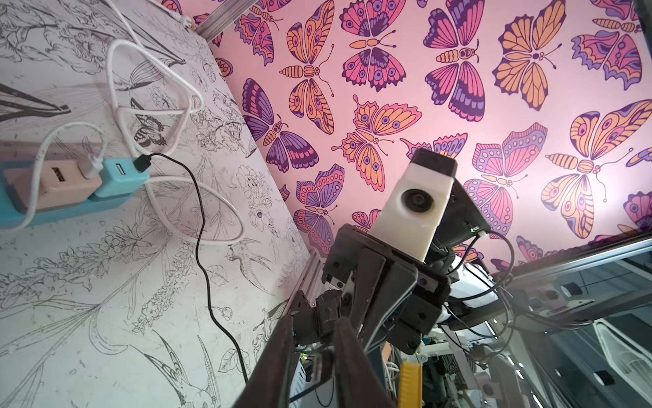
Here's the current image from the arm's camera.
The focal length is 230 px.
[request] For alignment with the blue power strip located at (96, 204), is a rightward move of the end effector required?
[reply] No
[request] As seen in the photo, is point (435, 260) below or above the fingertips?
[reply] Above
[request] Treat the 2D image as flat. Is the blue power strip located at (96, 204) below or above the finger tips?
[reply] Above
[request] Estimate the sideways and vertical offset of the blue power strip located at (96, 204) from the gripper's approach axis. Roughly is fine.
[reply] 24 centimeters to the left and 3 centimeters down
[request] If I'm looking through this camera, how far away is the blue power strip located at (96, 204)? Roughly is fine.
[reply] 25 centimeters
